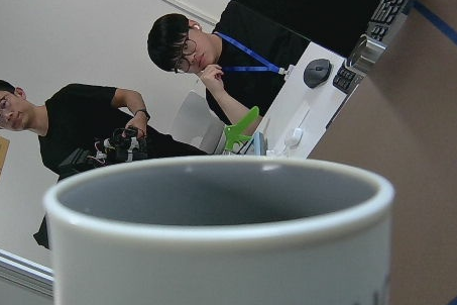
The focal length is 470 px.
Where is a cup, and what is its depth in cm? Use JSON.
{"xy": [225, 294], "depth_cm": 8.6}
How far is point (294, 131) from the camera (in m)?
1.154
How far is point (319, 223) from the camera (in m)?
0.090
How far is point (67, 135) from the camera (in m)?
2.088
